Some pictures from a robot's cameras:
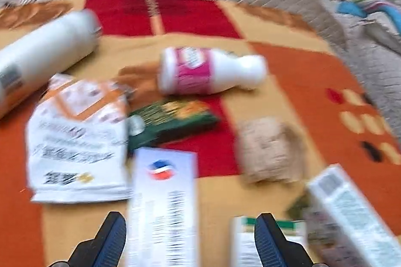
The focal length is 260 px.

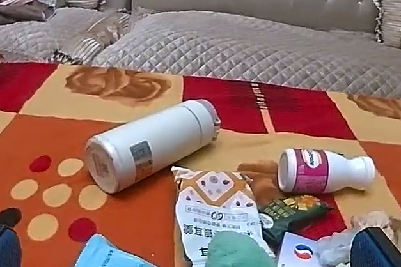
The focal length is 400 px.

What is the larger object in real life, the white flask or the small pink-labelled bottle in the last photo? the white flask
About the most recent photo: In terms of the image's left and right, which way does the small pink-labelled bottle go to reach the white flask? left
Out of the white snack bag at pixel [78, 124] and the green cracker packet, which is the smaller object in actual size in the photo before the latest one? the green cracker packet
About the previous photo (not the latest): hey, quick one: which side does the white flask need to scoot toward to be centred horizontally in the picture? right
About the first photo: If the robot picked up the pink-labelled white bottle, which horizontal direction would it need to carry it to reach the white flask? left
